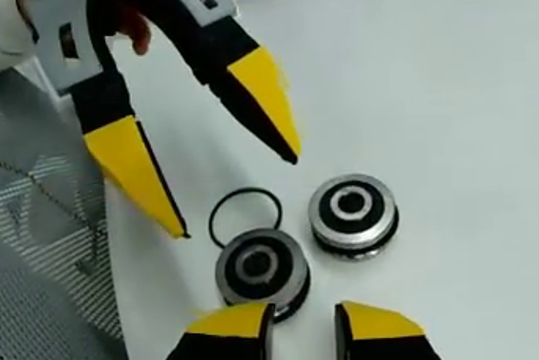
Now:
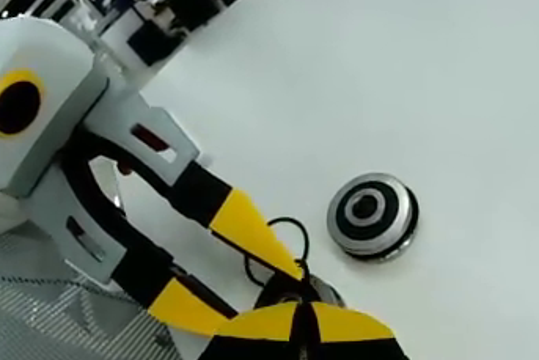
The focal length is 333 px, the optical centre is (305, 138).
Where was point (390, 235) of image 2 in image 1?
[366, 237]
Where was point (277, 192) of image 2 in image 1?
[265, 160]
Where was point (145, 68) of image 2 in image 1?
hidden
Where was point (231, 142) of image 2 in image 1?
hidden
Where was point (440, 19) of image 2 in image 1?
[473, 65]
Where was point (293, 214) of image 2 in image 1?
[270, 187]
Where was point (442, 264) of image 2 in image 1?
[404, 283]
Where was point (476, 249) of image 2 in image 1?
[440, 280]
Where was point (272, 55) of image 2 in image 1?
[302, 35]
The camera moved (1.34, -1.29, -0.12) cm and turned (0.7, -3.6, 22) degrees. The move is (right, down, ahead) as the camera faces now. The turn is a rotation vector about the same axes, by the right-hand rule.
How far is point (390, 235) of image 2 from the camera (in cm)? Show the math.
In image 1: (366, 237)
Lens distortion: small
Without the rotation = (366, 237) rotated by (-0.7, 3.6, -22) degrees = (422, 208)
Parallax in x = 422 - 390 = 32 px
Pixels from centre = 422 - 305 = 117 px
Depth = (focal length · move right - pixels from centre · move ahead) / parallax = (333 · 1.34 - 117 · (-0.12)) / 32 = (446.22 - (-14.04)) / 32 = 460.26 / 32 = 14.4 cm
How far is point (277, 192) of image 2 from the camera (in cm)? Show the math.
In image 1: (265, 160)
Lens distortion: small
Without the rotation = (265, 160) rotated by (-0.7, 3.6, -22) degrees = (297, 173)
Parallax in x = 297 - 277 = 20 px
Pixels from centre = 297 - 305 = -8 px
Depth = (focal length · move right - pixels from centre · move ahead) / parallax = (333 · 1.34 - (-8) · (-0.12)) / 20 = (446.22 - 0.96) / 20 = 445.26 / 20 = 22.3 cm
